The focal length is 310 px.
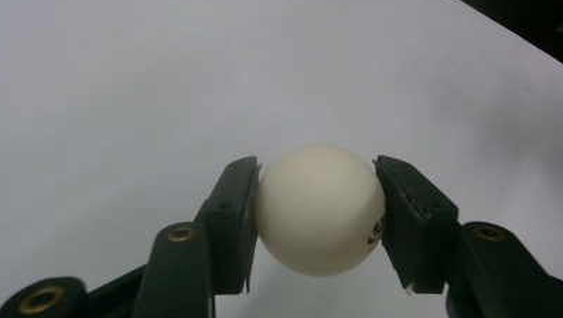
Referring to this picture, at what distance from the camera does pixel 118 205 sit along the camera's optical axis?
0.171 m

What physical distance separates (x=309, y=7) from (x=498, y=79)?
207 millimetres

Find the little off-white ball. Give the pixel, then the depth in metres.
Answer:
[320,208], 0.071 metres

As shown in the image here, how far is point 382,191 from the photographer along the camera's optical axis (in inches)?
3.17

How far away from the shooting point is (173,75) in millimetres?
223

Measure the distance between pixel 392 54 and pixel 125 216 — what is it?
26.4 centimetres

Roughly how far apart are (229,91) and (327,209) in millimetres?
175

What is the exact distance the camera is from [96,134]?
18.9cm

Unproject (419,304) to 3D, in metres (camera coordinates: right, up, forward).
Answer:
(0.082, -0.087, 0.178)

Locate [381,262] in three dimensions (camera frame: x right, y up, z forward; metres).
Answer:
(0.061, -0.064, 0.187)

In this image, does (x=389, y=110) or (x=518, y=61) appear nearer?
(x=389, y=110)

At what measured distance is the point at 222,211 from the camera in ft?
0.211

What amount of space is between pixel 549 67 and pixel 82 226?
0.468 m

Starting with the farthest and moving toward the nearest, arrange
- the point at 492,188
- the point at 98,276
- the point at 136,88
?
the point at 492,188
the point at 136,88
the point at 98,276

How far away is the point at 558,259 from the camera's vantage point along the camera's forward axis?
216 millimetres

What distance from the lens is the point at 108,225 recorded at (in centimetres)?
16.5

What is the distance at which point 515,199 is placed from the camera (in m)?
0.235

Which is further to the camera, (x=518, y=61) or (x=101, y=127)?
(x=518, y=61)
